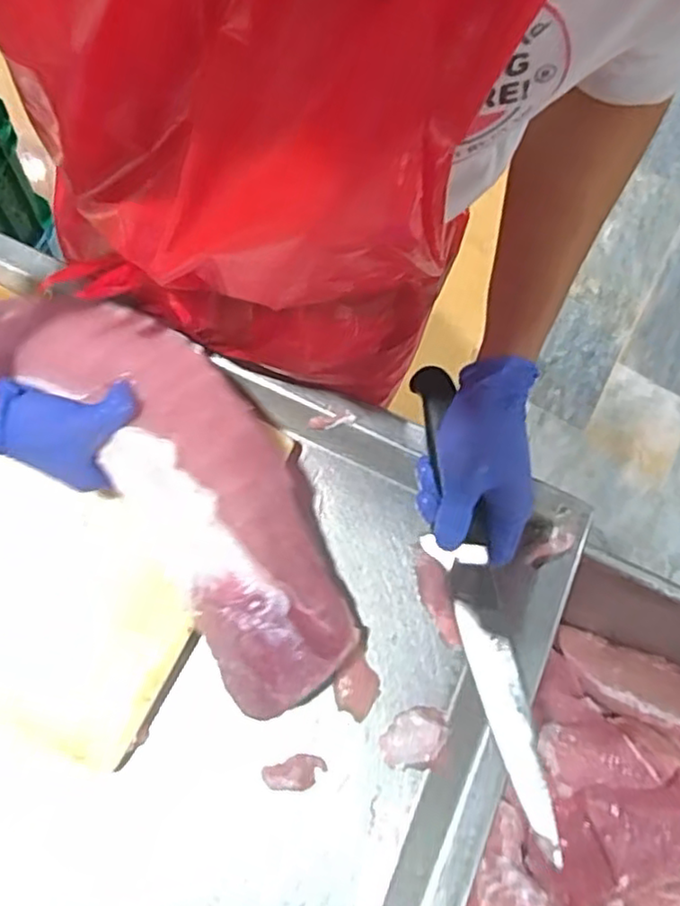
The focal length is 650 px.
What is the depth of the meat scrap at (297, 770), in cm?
50.5
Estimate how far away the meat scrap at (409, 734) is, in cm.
51.1
